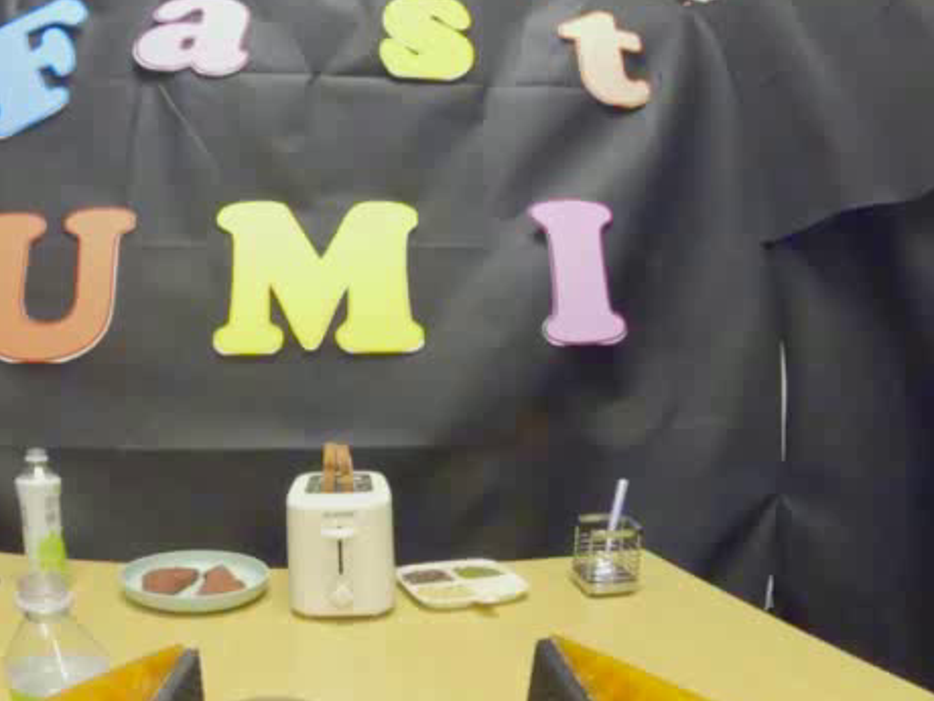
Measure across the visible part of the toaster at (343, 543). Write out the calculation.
Physical size ~ 12.4 cm
Edge pixels: (287, 546), (392, 541)
Size in pixels = sqrt((392 - 287)**2 + (546 - 541)**2) = 105 px
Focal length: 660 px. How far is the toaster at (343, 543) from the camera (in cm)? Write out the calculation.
Distance from the camera = focal length * physical size / size in pixels = 660 * 12.4 / 105 = 77.9 cm
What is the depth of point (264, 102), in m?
1.078
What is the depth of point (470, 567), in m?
0.894
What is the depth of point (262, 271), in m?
1.068
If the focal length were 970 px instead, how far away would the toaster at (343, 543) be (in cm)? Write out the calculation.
Distance from the camera = focal length * physical size / size in pixels = 970 * 12.4 / 105 = 114.6 cm
